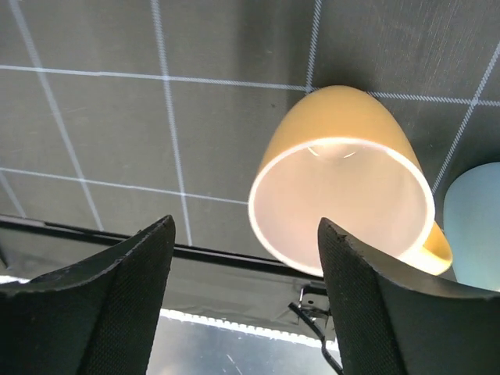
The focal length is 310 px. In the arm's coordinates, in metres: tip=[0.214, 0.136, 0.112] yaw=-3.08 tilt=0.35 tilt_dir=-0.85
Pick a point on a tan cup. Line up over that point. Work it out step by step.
Tan cup: at (341, 163)
Going straight down, the gripper lands at: (246, 222)
Gap right in the image: about 0.048 m
Gap up in the image: about -0.011 m (measured parallel to the ground, though from here the point appears above the landing spot)
Image right, in the arm's axes = (cos(yaw), sin(yaw)) = (cos(-3.08), sin(-3.08)) = (-0.998, -0.062)
Image up, in the arm's axes = (-sin(yaw), cos(yaw)) = (0.062, -0.998)
Move = gap right * image right + gap up * image up = 0.048 * (-0.998, -0.062) + (-0.011) * (0.062, -0.998) = (-0.049, 0.008) m
Target = tip + move = (0.214, 0.136) + (-0.049, 0.008) = (0.165, 0.144) m
Length of the move = sqrt((-0.049)^2 + 0.008^2) = 0.050 m
Lined up before the move (within 0.02 m)? 0.050 >= 0.02, so no
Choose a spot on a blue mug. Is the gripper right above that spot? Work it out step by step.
Blue mug: at (471, 215)
Going straight down, the gripper lands at: (246, 222)
Gap right in the image: about 0.129 m
Gap up in the image: about -0.021 m (measured parallel to the ground, though from here the point appears above the landing spot)
Image right, in the arm's axes = (cos(yaw), sin(yaw)) = (cos(-3.08), sin(-3.08)) = (-0.998, -0.062)
Image up, in the arm's axes = (-sin(yaw), cos(yaw)) = (0.062, -0.998)
Move = gap right * image right + gap up * image up = 0.129 * (-0.998, -0.062) + (-0.021) * (0.062, -0.998) = (-0.130, 0.013) m
Target = tip + move = (0.214, 0.136) + (-0.130, 0.013) = (0.084, 0.149) m
Length of the move = sqrt((-0.130)^2 + 0.013^2) = 0.131 m
Lined up (within 0.02 m)? 0.131 >= 0.02, so no
